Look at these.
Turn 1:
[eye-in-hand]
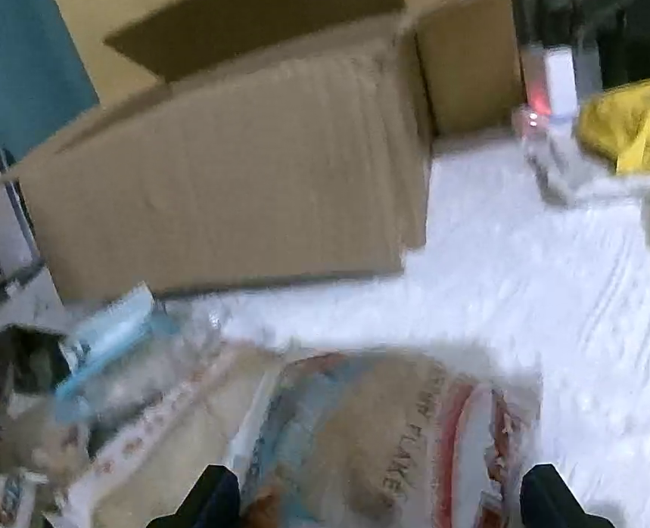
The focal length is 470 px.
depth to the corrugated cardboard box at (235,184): 247 millimeters.
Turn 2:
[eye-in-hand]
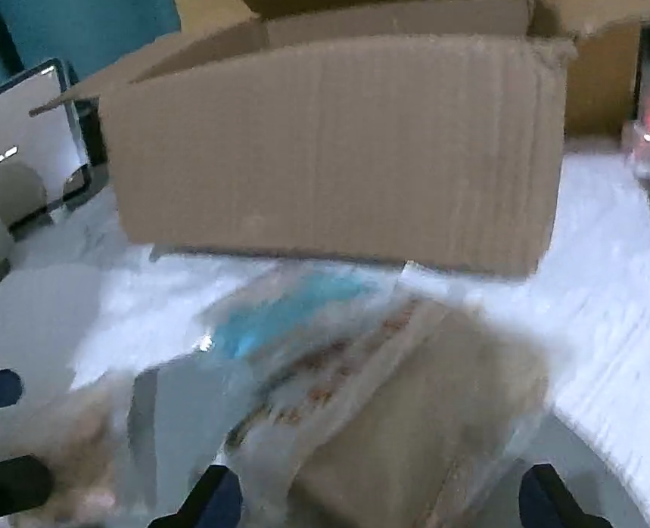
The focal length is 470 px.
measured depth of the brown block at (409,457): 138 millimeters.
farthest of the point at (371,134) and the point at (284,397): The point at (371,134).
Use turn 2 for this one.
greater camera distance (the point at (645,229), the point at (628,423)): The point at (645,229).
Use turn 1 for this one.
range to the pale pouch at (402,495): 90 millimeters.
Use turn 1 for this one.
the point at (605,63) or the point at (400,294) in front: The point at (400,294).
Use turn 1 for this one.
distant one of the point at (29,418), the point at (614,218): The point at (614,218).
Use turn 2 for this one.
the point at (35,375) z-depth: 262 millimeters.
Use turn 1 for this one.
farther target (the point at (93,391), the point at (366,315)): The point at (366,315).
